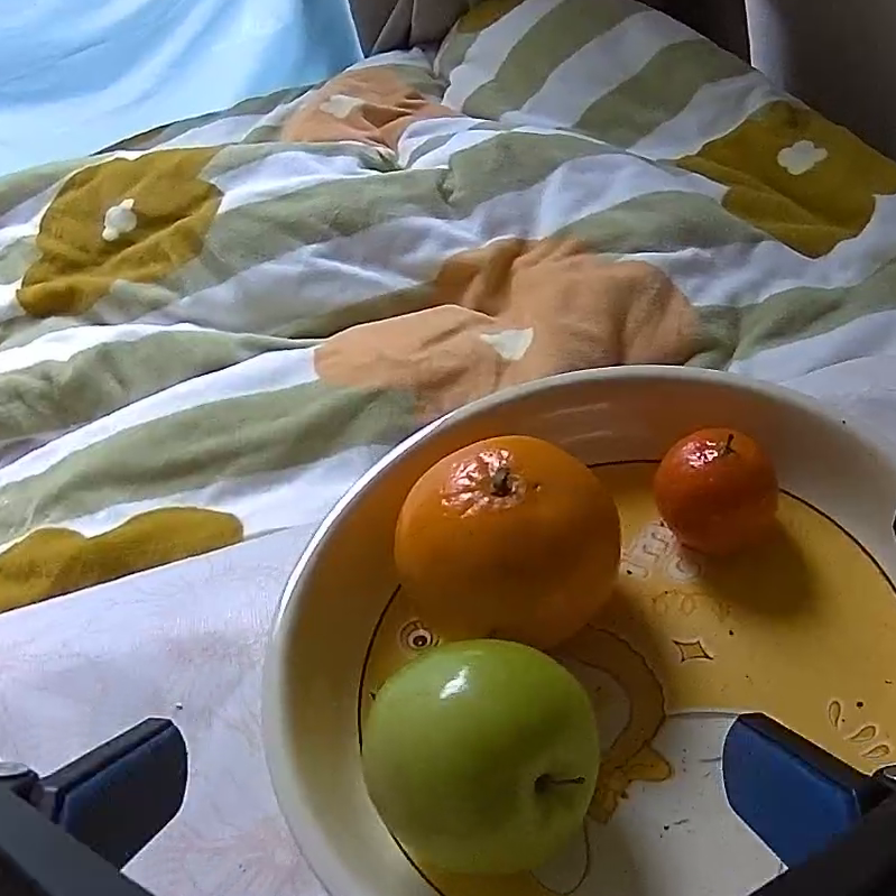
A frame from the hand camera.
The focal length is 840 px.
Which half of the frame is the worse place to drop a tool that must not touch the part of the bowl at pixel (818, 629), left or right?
Right.
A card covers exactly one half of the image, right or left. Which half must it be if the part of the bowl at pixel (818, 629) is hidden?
Right.
